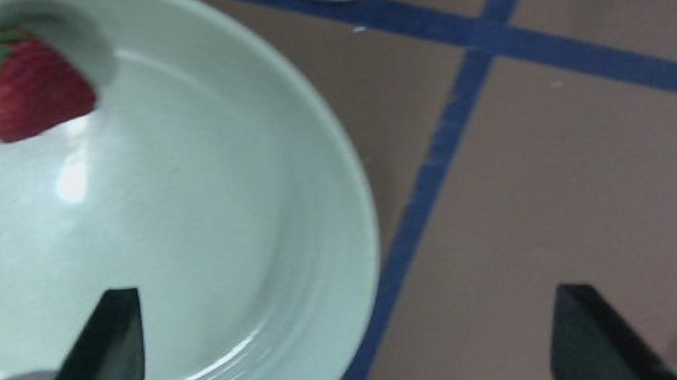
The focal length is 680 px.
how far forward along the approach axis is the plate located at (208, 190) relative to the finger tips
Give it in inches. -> about 3 in
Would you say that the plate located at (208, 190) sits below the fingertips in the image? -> nope
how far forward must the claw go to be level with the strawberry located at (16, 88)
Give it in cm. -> about 4 cm
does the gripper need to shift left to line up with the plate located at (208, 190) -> yep
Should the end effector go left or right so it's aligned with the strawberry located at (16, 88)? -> left
